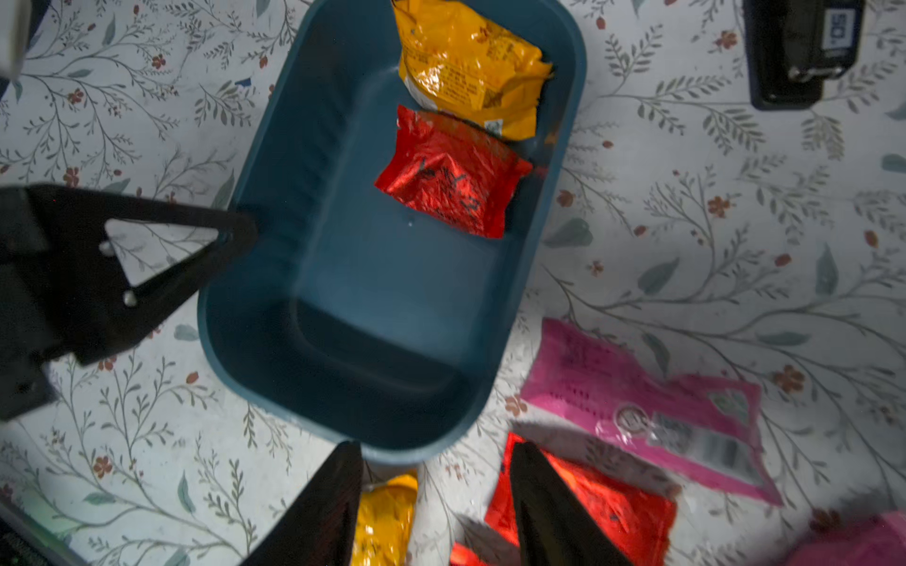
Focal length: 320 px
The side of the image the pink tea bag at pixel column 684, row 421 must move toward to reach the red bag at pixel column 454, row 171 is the left.
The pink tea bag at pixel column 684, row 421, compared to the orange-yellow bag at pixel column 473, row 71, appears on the right side in the image.
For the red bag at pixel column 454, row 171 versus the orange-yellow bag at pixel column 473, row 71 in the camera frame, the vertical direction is down.
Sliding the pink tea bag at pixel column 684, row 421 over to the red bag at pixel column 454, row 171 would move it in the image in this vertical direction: up.
